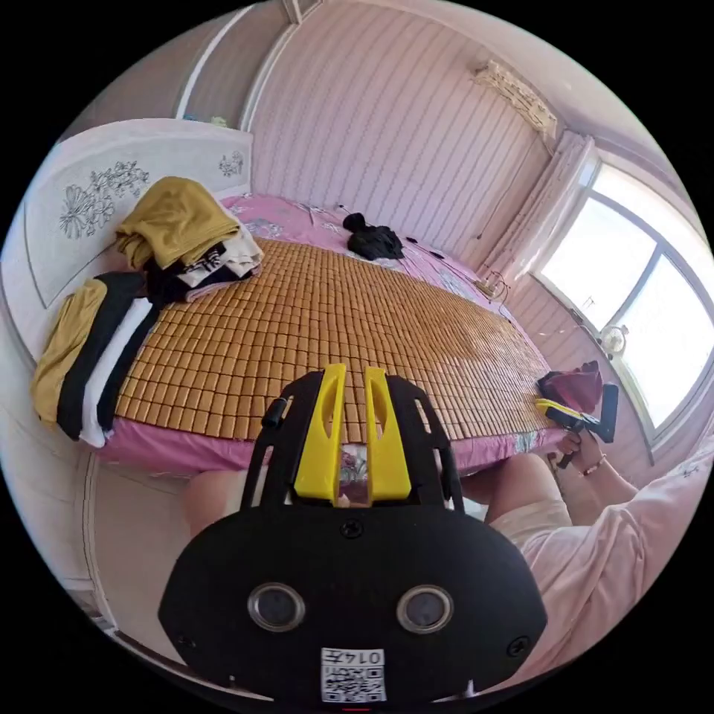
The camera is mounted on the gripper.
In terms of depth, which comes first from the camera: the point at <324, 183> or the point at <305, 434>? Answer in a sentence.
Of the point at <305, 434> and the point at <324, 183>, the one nearer the lens is the point at <305, 434>.

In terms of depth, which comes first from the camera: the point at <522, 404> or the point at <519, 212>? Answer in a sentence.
Of the point at <519, 212> and the point at <522, 404>, the one nearer the lens is the point at <522, 404>.

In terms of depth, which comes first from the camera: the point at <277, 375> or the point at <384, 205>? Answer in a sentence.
Of the point at <384, 205> and the point at <277, 375>, the one nearer the lens is the point at <277, 375>.

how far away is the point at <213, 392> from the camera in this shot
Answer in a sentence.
From the lens, the point at <213, 392> is about 11.3 inches away.

